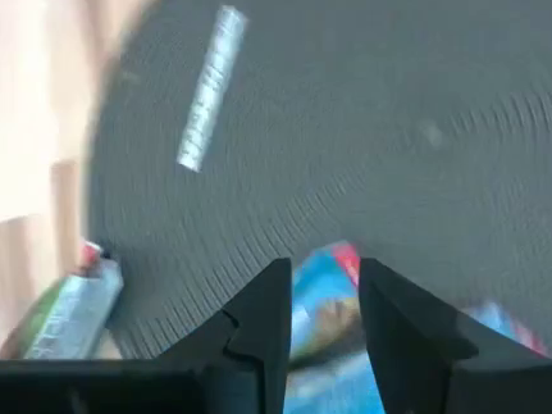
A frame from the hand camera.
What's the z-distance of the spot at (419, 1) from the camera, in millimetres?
229 mm
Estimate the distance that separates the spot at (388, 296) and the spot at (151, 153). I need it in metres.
0.188 m
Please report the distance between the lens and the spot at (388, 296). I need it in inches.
3.2 in
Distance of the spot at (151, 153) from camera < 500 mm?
yes
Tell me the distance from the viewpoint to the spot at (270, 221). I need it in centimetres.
21.4 cm
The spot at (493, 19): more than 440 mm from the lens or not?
no
